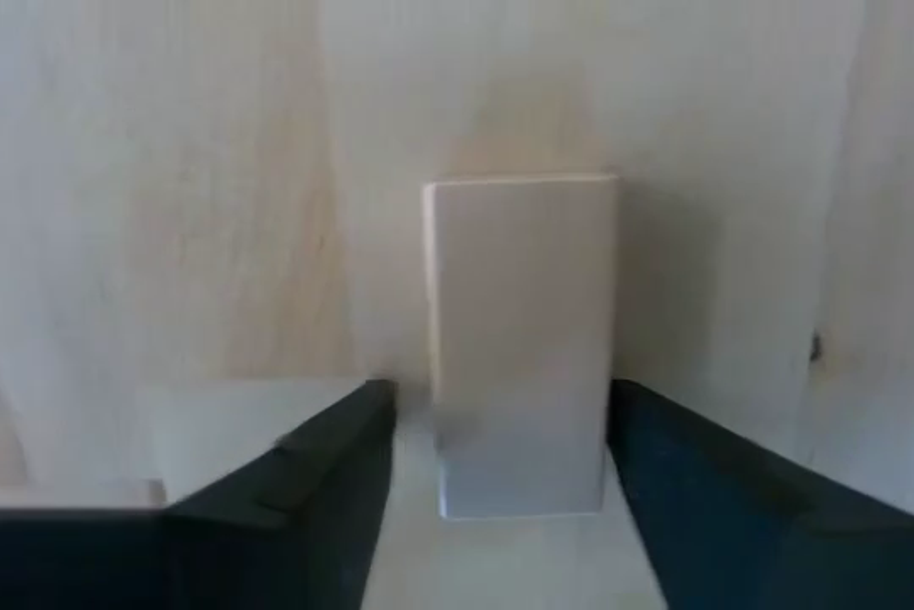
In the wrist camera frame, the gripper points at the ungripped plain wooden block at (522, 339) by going up.
